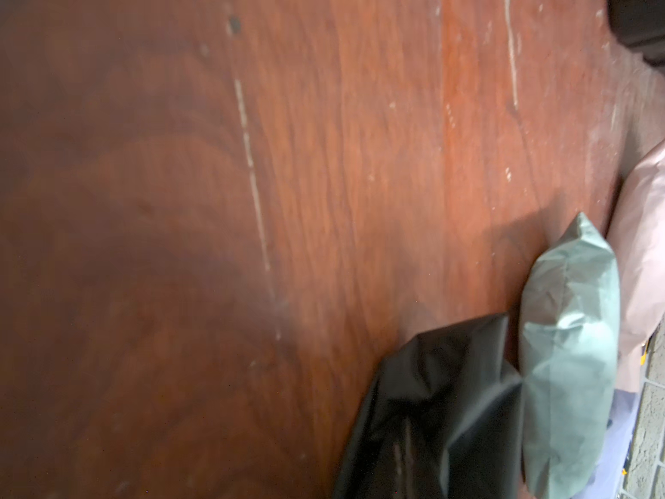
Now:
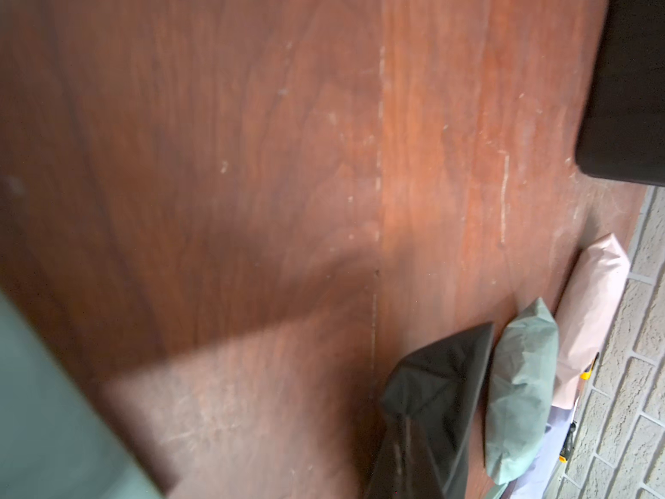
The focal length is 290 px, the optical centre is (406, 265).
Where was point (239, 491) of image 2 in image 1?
out of view
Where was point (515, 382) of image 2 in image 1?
[562, 324]
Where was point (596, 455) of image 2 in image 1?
[660, 464]
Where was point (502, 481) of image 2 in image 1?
out of view
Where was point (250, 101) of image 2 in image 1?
out of view
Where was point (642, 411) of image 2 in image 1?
out of view
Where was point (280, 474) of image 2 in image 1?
out of view
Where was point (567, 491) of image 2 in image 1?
out of view
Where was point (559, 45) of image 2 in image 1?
out of view
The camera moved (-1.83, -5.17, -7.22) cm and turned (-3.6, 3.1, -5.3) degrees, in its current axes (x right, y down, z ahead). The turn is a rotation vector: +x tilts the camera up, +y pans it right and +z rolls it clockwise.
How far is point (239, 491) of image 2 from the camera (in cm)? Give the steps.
Match in image 1: out of view, so can't triangulate
Estimated depth ~ 10.6 cm
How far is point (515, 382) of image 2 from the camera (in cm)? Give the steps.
Match in image 1: (562, 324)
Lens distortion: small, but non-square pixels can throw off triangulation
Estimated depth ~ 19.5 cm
